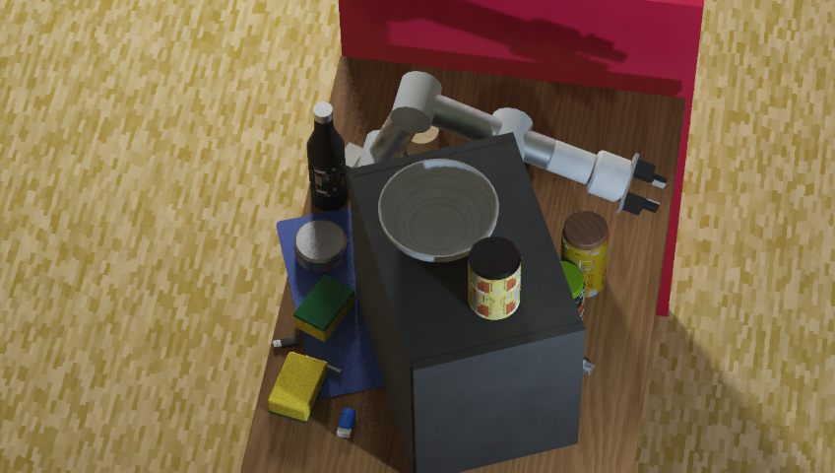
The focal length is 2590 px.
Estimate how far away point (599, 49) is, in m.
4.332
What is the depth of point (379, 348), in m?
3.950
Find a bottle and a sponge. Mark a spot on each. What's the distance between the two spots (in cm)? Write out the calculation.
Bottle: at (326, 162), depth ≈ 407.9 cm
Sponge: at (324, 307), depth ≈ 403.7 cm
Gap in the image plane ≈ 22.8 cm
Depth gap = 407.9 − 403.7 = 4.2 cm
Straight-line distance = √(gap in the image plane² + depth gap²) = √(22.8² + 4.2²) = 23.2 cm
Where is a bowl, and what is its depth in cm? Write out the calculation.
Location: (437, 209)
Edges: (378, 210), (498, 210)
Apparent span = 498 − 378 = 120 px
Real span ≈ 17.4 cm
Depth = focal length × real span ÷ apparent span = 2590 × 17.4 ÷ 120 = 375.5 cm
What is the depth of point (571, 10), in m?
4.261
